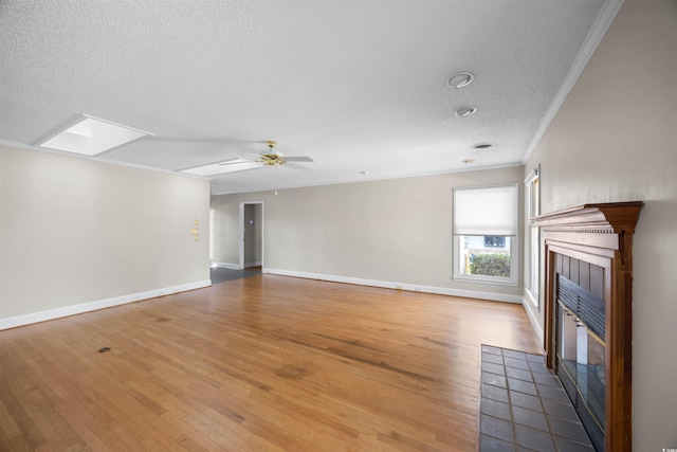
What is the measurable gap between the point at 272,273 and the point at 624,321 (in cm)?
710

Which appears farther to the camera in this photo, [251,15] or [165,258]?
[165,258]

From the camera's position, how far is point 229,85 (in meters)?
2.06

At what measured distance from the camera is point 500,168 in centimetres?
467

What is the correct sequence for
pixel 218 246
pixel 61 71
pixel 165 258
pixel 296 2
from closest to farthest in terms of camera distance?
pixel 296 2 → pixel 61 71 → pixel 165 258 → pixel 218 246

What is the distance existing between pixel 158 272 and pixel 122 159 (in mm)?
2173

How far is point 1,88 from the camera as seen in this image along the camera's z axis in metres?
2.09

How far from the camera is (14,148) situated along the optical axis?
3492mm

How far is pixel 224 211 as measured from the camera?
27.7 ft

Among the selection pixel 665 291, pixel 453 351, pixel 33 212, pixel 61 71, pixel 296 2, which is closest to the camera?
pixel 665 291

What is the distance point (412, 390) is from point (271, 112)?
2.82 meters

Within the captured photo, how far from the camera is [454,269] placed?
5027 millimetres

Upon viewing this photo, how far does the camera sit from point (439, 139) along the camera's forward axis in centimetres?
332

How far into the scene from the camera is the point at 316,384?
224 centimetres

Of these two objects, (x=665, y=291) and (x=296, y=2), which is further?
(x=296, y=2)

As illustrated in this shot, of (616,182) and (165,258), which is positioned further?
(165,258)

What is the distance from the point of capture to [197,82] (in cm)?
202

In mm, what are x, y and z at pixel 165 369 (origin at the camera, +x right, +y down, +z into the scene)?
(-1651, 1374, 2471)

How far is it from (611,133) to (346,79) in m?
1.64

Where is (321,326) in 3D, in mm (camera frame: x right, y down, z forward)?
(-241, 1386, 3570)

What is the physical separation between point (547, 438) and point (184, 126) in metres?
4.11

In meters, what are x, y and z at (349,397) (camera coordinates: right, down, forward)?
(0.09, 1.37, 2.07)

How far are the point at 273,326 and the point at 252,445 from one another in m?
1.98
